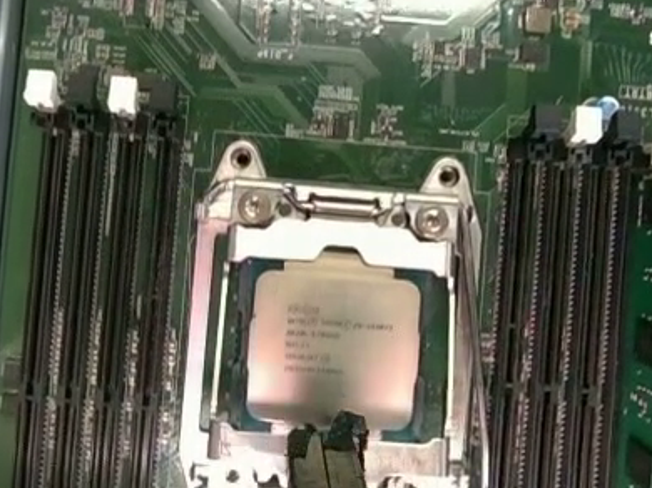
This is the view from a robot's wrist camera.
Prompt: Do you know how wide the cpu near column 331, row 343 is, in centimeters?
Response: I'd say 4.4 cm.

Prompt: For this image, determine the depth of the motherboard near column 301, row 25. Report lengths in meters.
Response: Estimated at 0.182 m.

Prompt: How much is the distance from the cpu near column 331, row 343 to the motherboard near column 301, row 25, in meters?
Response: About 0.085 m.

